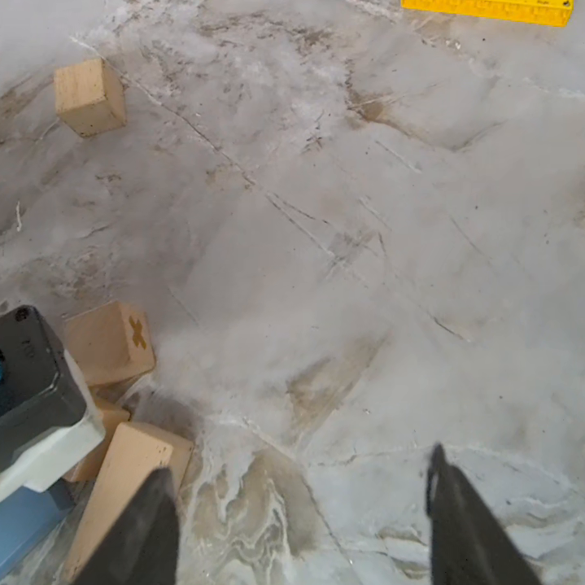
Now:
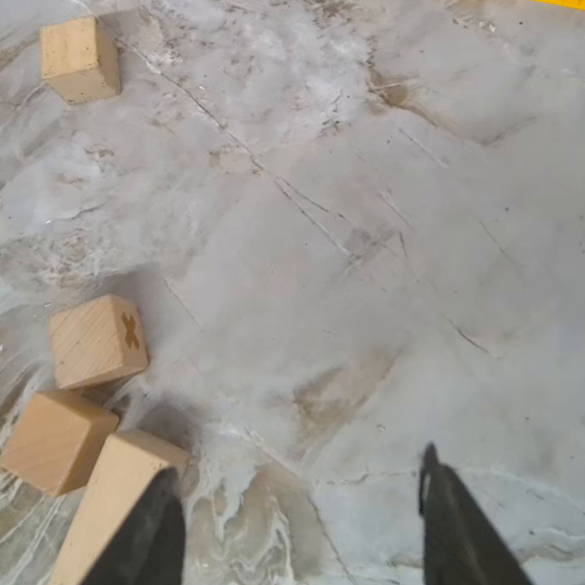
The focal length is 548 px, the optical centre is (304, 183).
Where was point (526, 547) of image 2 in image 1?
[504, 515]
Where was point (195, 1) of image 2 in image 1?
[191, 38]
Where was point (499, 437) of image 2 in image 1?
[475, 415]
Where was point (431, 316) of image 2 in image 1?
[410, 308]
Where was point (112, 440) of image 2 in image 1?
[123, 432]
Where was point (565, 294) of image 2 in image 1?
[532, 282]
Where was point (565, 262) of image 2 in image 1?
[531, 252]
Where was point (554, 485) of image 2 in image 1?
[528, 457]
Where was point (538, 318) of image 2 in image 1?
[508, 305]
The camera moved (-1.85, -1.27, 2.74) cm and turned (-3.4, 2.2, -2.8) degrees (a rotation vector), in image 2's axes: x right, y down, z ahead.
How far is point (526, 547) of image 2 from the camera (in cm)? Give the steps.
In image 1: (504, 515)
Lens distortion: small, but non-square pixels can throw off triangulation
Estimated depth ≈ 22.2 cm
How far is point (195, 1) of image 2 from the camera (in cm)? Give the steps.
In image 1: (191, 38)
Lens distortion: small, but non-square pixels can throw off triangulation
Estimated depth ≈ 31.7 cm
